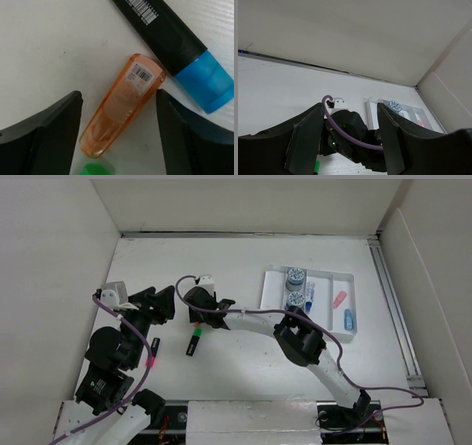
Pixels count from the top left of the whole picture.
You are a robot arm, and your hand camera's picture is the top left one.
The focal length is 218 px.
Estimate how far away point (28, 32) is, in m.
0.171
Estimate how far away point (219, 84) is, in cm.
12.8
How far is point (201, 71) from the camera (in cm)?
12.9
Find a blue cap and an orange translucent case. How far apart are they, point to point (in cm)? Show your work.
Blue cap: pixel (207, 81), depth ≈ 12.9 cm
Orange translucent case: pixel (122, 107), depth ≈ 14.3 cm
Offset in the image plane ≈ 5.4 cm
Depth offset = 14.3 − 12.9 = 1.4 cm
Total distance = √(offset in the image plane² + depth offset²) = √(5.4² + 1.4²) = 5.6 cm
